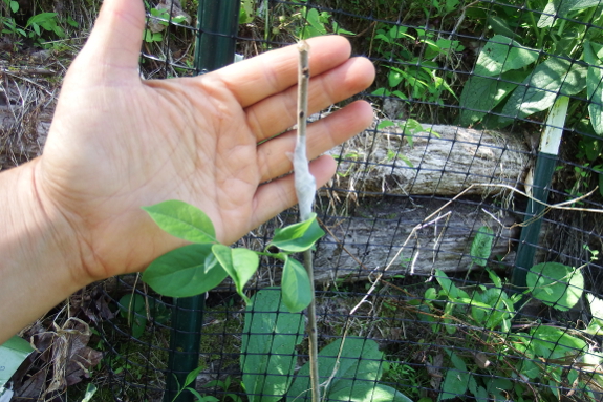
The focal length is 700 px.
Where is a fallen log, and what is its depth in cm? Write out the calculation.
Pixel: (428, 161)
Edges: (338, 167), (529, 159)
Apparent size = sqrt((529 - 338)^2 + (167 - 159)^2) = 191 px
True size ≈ 36.0 cm
Depth = focal length * true size / apparent size = 700 * 36.0 / 191 = 131.9 cm
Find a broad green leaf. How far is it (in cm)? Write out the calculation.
Pixel: (544, 88)
Edges: (499, 119), (581, 65)
Apparent size = sqrt((581 - 499)^2 + (119 - 65)^2) = 98 px
True size ≈ 17.9 cm
Depth = focal length * true size / apparent size = 700 * 17.9 / 98 = 127.9 cm
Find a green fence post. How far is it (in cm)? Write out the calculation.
Pixel: (539, 193)
Edges: (516, 307), (562, 97)
Apparent size = sqrt((562 - 516)^2 + (307 - 97)^2) = 215 px
True size ≈ 40.4 cm
Depth = focal length * true size / apparent size = 700 * 40.4 / 215 = 131.5 cm
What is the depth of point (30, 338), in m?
1.171
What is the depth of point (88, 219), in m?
0.913
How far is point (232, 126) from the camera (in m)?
0.942
